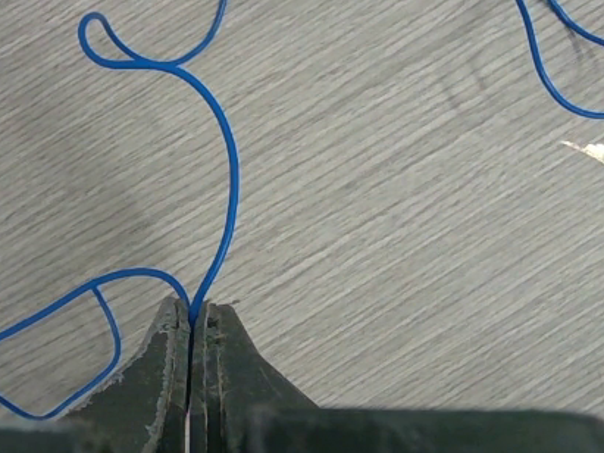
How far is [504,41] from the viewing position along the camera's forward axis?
22.7 cm

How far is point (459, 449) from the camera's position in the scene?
0.112 ft

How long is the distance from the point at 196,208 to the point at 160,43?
0.056m

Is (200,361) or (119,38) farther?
(119,38)

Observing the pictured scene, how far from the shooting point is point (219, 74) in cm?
21.1

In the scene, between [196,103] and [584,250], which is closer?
[196,103]

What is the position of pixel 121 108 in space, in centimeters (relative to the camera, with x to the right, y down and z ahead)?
(-6.1, -4.0, 20.7)

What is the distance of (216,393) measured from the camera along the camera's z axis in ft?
0.288

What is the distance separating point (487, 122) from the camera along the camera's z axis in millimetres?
230

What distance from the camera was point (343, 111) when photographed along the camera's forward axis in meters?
0.220

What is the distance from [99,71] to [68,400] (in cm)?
11.5

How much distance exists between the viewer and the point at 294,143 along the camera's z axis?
0.219 metres

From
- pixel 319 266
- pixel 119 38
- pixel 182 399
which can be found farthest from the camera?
pixel 319 266

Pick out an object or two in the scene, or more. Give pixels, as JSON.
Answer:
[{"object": "blue cable", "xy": [232, 161]}]

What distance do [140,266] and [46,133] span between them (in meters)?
0.055

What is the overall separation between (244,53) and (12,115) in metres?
0.080

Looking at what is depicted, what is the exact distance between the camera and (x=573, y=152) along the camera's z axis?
0.236m

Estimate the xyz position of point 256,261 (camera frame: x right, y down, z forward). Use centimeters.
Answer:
(-1.7, 1.2, 22.1)
